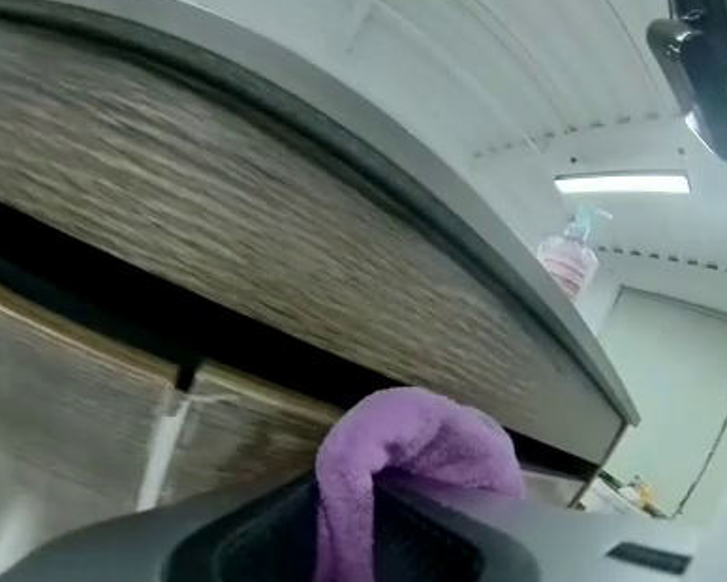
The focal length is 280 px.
Taking the purple cloth at (412,447) as the reference, how far behind it is pixel (556,194) in depth? Use cm. Round it.
Answer: 282 centimetres
Need the closer of pixel (575,162) and pixel (575,301) to the camera.
Answer: Pixel (575,301)
camera distance: pixel (573,427) less than pixel (549,372)?
Answer: No
distance camera pixel (434,355)
Use cm. Round it.
Answer: 10 centimetres
In this picture, how far from the camera is pixel (476,246)? Use cm. Round it.
Answer: 9 centimetres
